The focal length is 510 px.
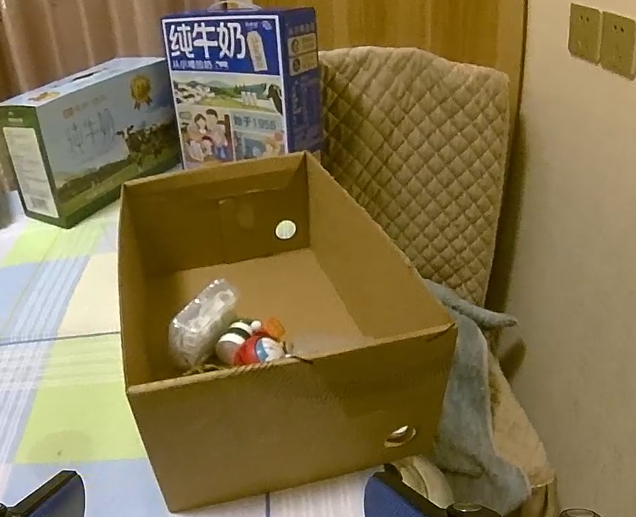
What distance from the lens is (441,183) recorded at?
0.93m

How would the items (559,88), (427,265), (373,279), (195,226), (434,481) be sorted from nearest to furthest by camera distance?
(434,481) → (373,279) → (195,226) → (559,88) → (427,265)

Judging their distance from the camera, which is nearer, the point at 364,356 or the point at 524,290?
the point at 364,356

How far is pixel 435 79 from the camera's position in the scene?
0.86 meters

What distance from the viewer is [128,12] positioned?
4.728ft

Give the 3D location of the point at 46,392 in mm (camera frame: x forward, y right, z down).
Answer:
(449, -263, 125)

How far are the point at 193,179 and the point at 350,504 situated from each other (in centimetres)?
37.9

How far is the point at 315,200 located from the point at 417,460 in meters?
0.31

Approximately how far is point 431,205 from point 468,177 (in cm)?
8.8

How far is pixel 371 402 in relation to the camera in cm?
33.9

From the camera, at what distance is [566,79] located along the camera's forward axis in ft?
2.64

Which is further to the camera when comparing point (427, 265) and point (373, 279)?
point (427, 265)

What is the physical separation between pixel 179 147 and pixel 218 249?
370 millimetres

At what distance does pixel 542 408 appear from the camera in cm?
96.3

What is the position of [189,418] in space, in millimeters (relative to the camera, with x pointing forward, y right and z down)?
(299, -77, 96)

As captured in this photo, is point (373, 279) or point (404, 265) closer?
point (404, 265)

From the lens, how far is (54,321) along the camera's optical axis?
1.789 feet

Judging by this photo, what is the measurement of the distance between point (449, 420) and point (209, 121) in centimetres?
59.8

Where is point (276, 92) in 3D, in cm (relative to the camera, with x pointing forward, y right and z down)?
(72.0, -5.1, -23.7)

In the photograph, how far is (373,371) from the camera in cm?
32.5

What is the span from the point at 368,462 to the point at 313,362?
0.397 ft

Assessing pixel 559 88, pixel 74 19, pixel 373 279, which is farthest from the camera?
pixel 74 19

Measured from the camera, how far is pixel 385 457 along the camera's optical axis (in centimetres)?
38.0
